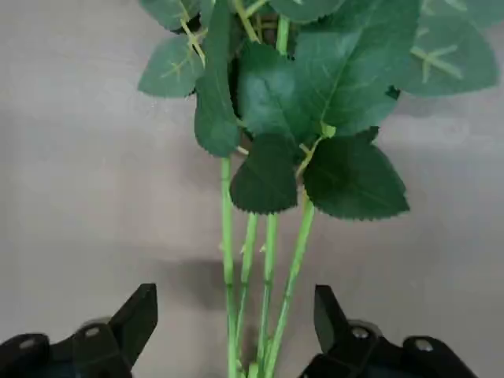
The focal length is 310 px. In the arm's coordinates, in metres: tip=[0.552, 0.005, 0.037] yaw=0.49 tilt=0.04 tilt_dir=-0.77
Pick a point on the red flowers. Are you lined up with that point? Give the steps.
Red flowers: at (268, 261)
Where the gripper would land: (240, 265)
Gap right in the picture ≈ 0.017 m
Gap up in the picture ≈ 0.004 m
Picture right, in the arm's axes = (cos(yaw), sin(yaw)) = (cos(0.49), sin(0.49)) = (0.882, 0.471)
Picture up, in the arm's axes = (-sin(yaw), cos(yaw)) = (-0.471, 0.882)
Move = gap right × picture right + gap up × picture up = 0.017 × (0.882, 0.471) + 0.004 × (-0.471, 0.882) = (0.013, 0.012) m
Goal = tip + move = (0.552, 0.005) + (0.013, 0.012) = (0.565, 0.017) m
Distance to move = √(0.013² + 0.012²) = 0.018 m
Lined up (within 0.02 m)? 0.018 < 0.02, so yes
